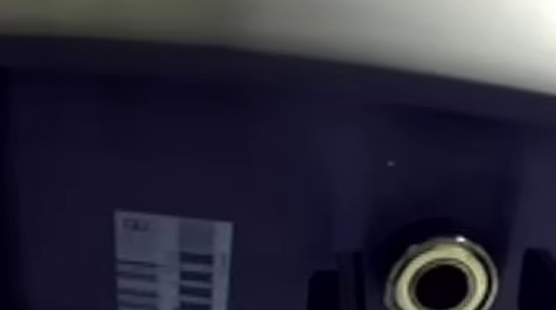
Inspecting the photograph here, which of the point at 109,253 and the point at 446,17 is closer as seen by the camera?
the point at 446,17

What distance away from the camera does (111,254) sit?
0.191 meters

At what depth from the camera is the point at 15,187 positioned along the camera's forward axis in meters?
0.184

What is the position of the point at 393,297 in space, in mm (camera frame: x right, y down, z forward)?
(34, 42, 179)

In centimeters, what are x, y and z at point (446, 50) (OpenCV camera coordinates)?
(4.6, -2.9, 16.9)

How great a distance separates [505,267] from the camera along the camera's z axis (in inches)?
7.34

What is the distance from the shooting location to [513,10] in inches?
6.44

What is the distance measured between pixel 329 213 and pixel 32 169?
0.297 ft

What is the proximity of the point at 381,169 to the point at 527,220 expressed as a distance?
0.048 metres

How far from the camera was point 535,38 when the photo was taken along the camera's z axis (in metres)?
0.166

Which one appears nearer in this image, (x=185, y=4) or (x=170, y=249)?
(x=185, y=4)

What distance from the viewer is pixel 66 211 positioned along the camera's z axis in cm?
18.6

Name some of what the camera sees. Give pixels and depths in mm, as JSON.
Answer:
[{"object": "dark shallow tray", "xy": [0, 144], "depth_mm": 178}, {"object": "white label", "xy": [172, 279], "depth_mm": 193}, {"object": "bearing", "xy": [442, 284], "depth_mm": 181}]

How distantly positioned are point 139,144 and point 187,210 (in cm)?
2.4

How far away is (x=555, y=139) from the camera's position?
17.1 centimetres

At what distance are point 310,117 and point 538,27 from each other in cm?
6.9

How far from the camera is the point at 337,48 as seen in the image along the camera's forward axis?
171 mm
